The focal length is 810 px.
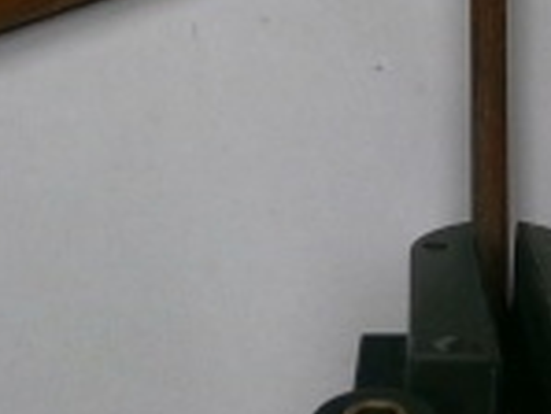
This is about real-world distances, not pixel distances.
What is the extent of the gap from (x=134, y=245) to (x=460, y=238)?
0.053m

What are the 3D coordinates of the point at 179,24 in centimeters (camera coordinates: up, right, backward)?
(3.1, -1.6, -14.4)

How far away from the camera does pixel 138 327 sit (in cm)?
12.2

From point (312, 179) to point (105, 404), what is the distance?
0.147 feet

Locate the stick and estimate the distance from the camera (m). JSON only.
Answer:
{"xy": [489, 24], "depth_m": 0.128}

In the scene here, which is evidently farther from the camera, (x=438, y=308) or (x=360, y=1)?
(x=360, y=1)

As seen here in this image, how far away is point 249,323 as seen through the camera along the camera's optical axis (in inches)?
4.69

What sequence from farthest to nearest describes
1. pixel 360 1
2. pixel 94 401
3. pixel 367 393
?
pixel 360 1, pixel 94 401, pixel 367 393

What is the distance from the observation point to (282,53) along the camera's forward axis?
0.138 meters

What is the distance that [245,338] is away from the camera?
0.118m

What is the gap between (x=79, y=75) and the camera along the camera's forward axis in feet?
0.470

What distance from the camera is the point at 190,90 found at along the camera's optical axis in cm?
13.8

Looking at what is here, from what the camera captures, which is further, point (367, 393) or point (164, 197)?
point (164, 197)

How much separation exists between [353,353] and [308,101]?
0.141 feet

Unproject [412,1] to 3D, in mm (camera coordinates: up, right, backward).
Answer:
(35, 24, -137)

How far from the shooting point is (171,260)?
0.413ft

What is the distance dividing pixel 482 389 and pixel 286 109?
0.072 metres

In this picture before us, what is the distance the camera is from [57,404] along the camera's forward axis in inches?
4.72
